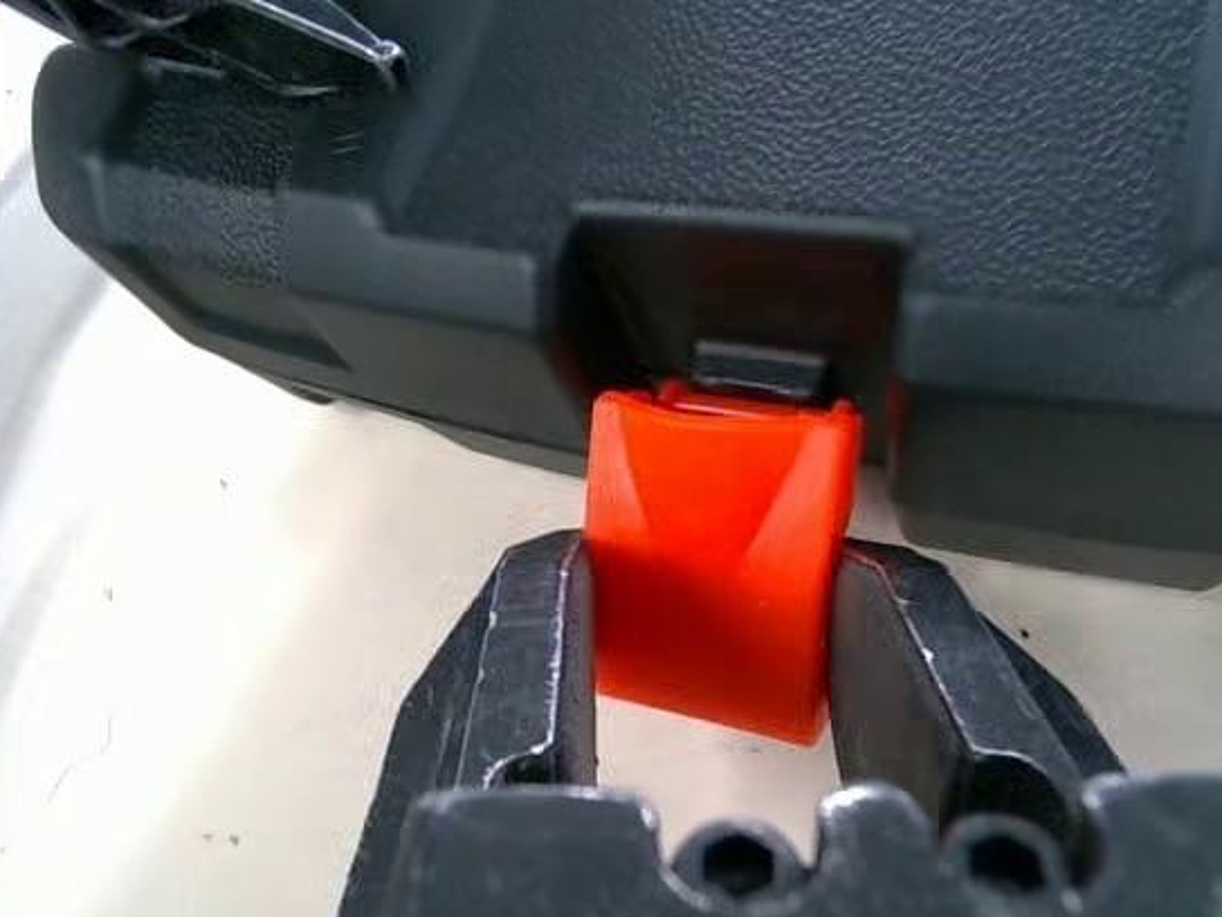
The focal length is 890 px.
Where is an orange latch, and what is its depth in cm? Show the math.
Location: (719, 495)
Edge pixels: (692, 714), (730, 399)
Size in the image = sqrt((730 - 692)^2 + (714 - 399)^2) = 317 px
Real size ≈ 3.7 cm
Distance = focal length * real size / size in the image = 890 * 3.7 / 317 = 10.4 cm
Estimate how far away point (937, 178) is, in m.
0.081
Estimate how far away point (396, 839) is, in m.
0.063
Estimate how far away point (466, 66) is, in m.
0.103
